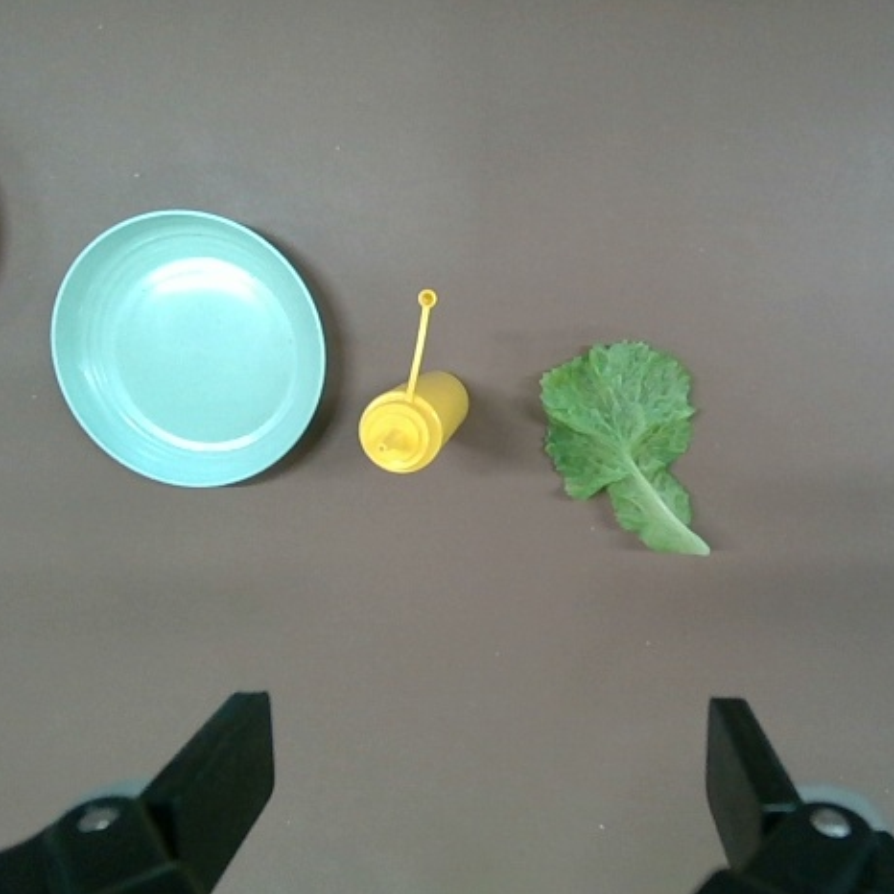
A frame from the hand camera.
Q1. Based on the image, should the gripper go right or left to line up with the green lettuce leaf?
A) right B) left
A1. A)

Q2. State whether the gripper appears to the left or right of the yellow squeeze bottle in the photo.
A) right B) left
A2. A)

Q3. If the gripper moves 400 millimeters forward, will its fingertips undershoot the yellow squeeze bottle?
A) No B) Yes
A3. A)

